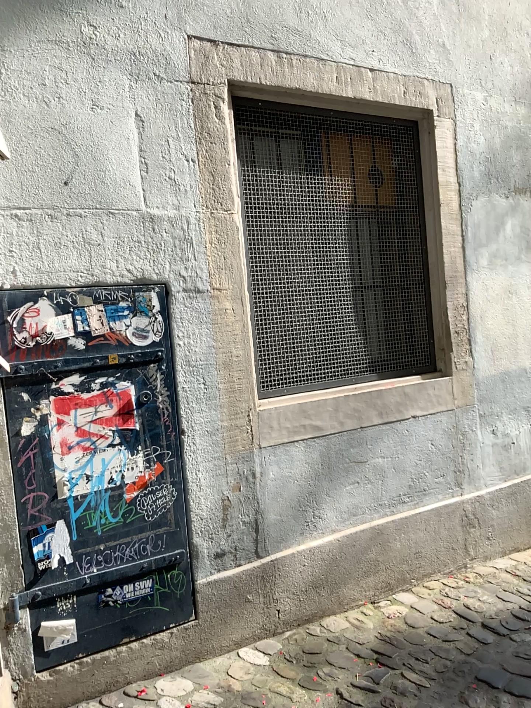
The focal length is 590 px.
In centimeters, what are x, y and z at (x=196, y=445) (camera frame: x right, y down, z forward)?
(-27, 35, 224)

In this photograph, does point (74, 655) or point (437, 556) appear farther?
point (437, 556)

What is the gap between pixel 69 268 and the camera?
6.60ft

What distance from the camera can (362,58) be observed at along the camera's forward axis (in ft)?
8.71

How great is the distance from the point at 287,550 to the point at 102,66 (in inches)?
77.2

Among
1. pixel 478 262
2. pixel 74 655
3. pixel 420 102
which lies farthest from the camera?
pixel 478 262

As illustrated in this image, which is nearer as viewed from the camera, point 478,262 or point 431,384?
point 431,384

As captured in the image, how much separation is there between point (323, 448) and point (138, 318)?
0.97 m

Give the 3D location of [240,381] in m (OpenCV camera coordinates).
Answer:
(-0.10, 0.12, 2.33)

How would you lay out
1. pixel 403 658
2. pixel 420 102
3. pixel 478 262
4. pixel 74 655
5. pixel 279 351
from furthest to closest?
pixel 478 262
pixel 420 102
pixel 279 351
pixel 403 658
pixel 74 655

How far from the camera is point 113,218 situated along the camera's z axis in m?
2.09

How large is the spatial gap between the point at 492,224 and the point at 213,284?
65.2 inches

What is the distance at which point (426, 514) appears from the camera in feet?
9.22

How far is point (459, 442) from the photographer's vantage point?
9.66 feet

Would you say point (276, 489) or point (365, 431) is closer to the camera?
point (276, 489)

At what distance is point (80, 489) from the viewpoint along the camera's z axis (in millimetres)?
2014

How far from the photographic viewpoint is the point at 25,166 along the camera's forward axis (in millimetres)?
1938

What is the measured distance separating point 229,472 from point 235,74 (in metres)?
1.57

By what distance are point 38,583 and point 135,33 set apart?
1937 millimetres

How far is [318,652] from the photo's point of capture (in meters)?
2.22

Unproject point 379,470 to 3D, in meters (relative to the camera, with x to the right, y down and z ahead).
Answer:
(0.51, 0.54, 2.69)

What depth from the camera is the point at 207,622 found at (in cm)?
224

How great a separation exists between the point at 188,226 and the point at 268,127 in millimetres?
640
